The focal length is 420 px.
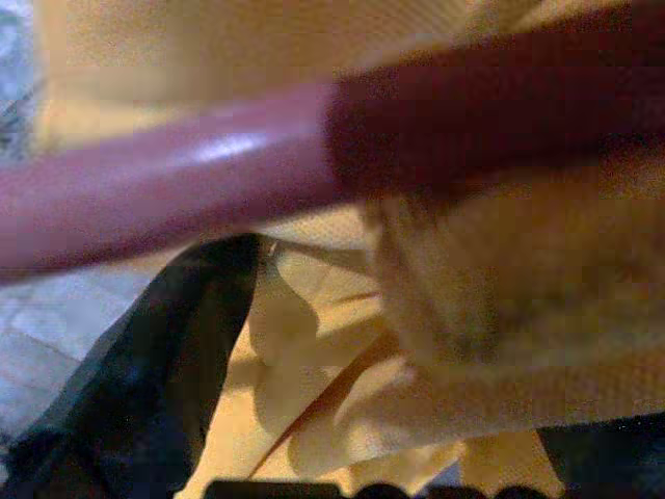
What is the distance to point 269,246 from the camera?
93mm

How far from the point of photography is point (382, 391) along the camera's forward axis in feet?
0.28

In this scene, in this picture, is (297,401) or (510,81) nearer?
(510,81)

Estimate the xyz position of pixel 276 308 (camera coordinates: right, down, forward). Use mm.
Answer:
(-14, 16, 107)

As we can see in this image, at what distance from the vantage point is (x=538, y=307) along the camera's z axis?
62 millimetres

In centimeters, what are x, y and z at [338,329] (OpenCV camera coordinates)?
(0.1, 2.0, 10.2)

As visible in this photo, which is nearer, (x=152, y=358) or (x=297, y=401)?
(x=152, y=358)

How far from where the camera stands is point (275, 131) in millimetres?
56

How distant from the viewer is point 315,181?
0.06 metres

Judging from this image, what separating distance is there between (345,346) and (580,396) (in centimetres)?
5.1

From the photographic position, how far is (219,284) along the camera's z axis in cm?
7.6

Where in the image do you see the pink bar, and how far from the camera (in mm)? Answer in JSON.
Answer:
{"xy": [208, 177], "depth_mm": 58}

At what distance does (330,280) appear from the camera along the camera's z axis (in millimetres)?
99

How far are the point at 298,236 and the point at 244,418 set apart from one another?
69mm

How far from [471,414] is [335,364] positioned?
3.9 centimetres

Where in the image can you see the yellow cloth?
(468, 312)

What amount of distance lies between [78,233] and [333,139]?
0.127 ft

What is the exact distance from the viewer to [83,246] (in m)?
0.06

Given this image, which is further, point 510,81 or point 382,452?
point 382,452
